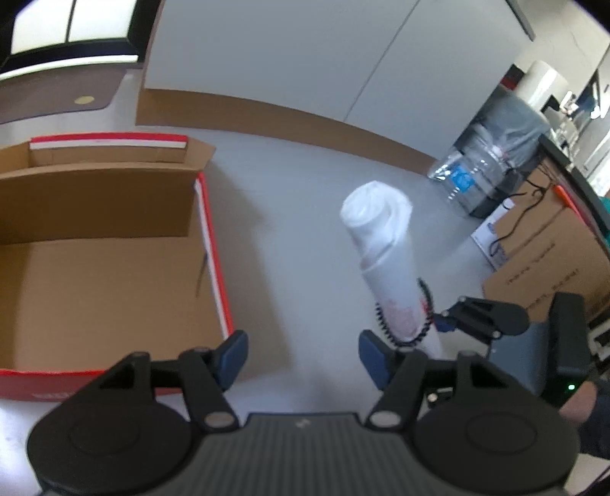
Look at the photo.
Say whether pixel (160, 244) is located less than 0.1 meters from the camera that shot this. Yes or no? No.
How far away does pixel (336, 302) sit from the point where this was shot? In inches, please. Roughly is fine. Its depth is about 16 inches.
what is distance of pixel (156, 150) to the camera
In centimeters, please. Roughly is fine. Estimated at 40 centimeters.
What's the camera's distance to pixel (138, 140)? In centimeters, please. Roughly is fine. Somewhere near 38 centimeters.
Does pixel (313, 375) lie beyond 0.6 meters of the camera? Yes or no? No.
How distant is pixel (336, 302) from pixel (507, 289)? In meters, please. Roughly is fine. Close to 0.44 meters.
